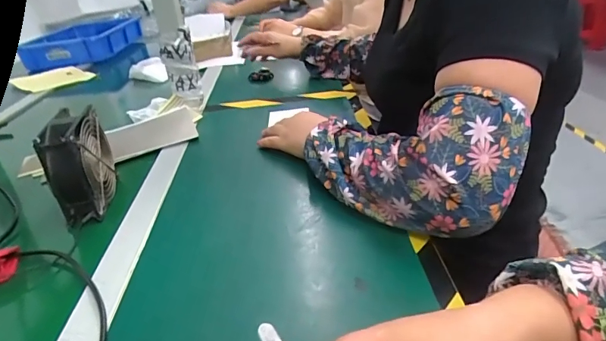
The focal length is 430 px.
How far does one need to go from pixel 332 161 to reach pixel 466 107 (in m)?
0.166

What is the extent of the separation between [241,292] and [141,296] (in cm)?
9.8

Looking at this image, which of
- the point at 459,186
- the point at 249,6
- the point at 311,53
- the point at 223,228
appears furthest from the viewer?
the point at 249,6

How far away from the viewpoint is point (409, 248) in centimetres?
42.9

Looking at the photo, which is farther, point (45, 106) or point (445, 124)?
point (45, 106)

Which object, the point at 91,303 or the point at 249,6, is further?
the point at 249,6

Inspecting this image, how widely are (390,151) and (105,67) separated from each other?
1.381 metres

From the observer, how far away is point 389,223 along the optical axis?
1.491ft

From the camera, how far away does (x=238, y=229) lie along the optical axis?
53.0cm

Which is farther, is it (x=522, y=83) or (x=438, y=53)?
(x=438, y=53)

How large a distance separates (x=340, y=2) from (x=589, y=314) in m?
1.493

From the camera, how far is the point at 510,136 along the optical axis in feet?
1.294

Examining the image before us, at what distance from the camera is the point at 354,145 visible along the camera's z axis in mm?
508

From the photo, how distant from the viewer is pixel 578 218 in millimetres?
1650

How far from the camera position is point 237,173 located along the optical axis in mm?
632

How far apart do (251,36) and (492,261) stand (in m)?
0.694

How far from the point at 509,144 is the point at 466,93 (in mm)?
61

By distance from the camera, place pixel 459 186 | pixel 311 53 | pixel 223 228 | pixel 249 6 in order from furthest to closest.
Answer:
1. pixel 249 6
2. pixel 311 53
3. pixel 223 228
4. pixel 459 186

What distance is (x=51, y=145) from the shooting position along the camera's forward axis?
514 millimetres

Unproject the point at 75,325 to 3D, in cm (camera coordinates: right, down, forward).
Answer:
(-20.1, 13.7, 37.6)

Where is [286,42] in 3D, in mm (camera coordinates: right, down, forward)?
(-37, -290, 960)

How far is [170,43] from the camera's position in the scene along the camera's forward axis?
79.7 cm

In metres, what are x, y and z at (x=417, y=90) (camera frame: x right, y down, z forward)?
(0.173, -0.121, 0.645)
